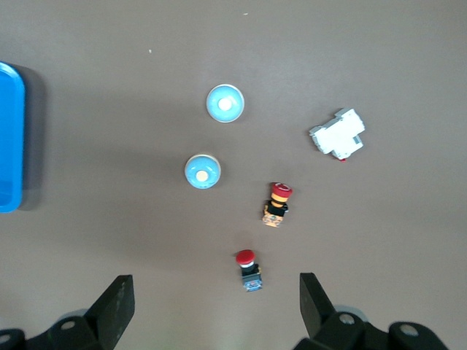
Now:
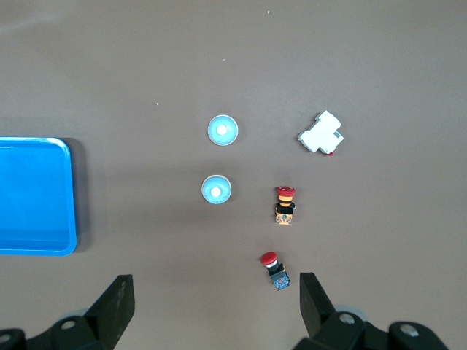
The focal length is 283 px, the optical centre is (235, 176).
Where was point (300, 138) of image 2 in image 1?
[314, 134]
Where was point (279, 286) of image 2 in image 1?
[249, 288]
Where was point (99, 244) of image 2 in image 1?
[50, 206]
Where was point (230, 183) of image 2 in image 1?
[221, 168]
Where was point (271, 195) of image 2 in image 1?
[264, 190]
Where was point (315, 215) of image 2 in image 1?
[306, 221]
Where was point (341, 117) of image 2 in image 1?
[366, 119]
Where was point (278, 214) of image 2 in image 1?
[267, 214]
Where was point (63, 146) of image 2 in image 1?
[15, 77]
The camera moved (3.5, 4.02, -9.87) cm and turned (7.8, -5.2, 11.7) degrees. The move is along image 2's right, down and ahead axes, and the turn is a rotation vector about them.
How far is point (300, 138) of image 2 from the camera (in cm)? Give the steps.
Same point in image 1: (314, 134)
Lens distortion: small
Corrected for the turn = (314, 134) rotated by (-7.8, 5.2, -11.7) degrees = (334, 154)
Parallax in x = 334 - 300 = 34 px
Pixels from centre = 334 - 235 = 99 px
Depth = (focal length * move right - pixels from centre * move ahead) / parallax = (283 * 3.5 - 99 * (-9.87)) / 34 = (990.5 - (-977.13)) / 34 = 1967.63 / 34 = 57.9 cm
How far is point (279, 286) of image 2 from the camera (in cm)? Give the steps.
Same point in image 1: (249, 288)
Lens distortion: small
Corrected for the turn = (249, 288) rotated by (-7.8, 5.2, -11.7) degrees = (305, 328)
Parallax in y = 328 - 286 = 42 px
Pixels from centre = 328 - 176 = 152 px
Depth = (focal length * move down - pixels from centre * move ahead) / parallax = (283 * 4.02 - 152 * (-9.87)) / 42 = (1137.66 - (-1500.24)) / 42 = 2637.9 / 42 = 62.8 cm
